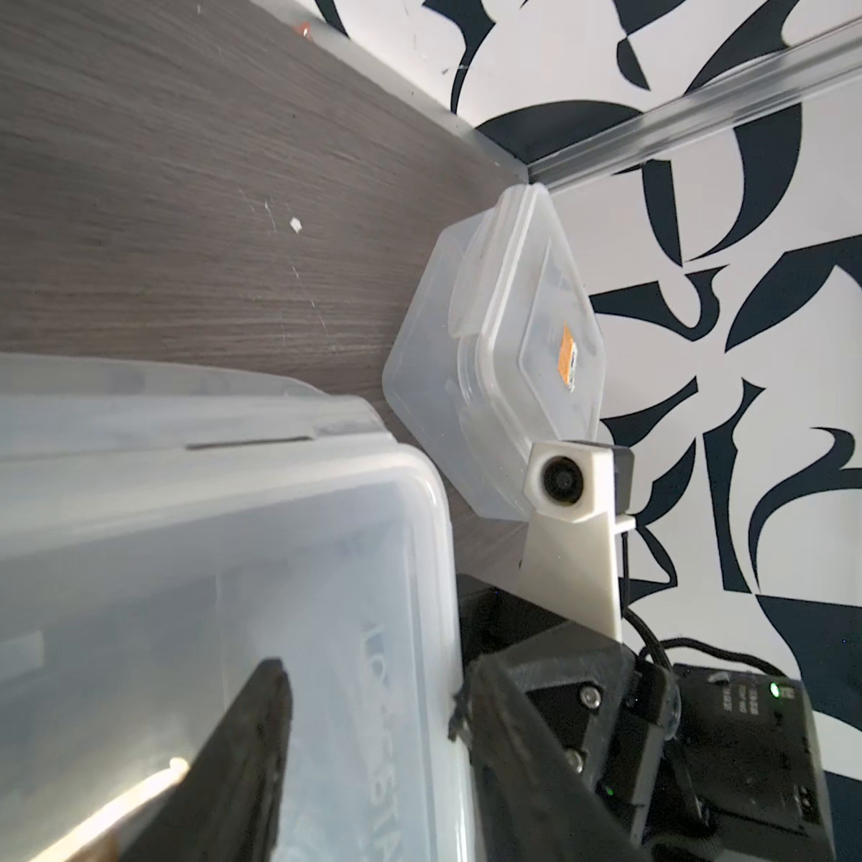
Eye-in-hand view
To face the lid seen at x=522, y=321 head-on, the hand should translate 8.8 centimeters to the right and 0.8 centimeters up.
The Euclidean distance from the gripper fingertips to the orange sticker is 29.0 centimeters.
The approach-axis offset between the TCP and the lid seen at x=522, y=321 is 20.7 centimeters.
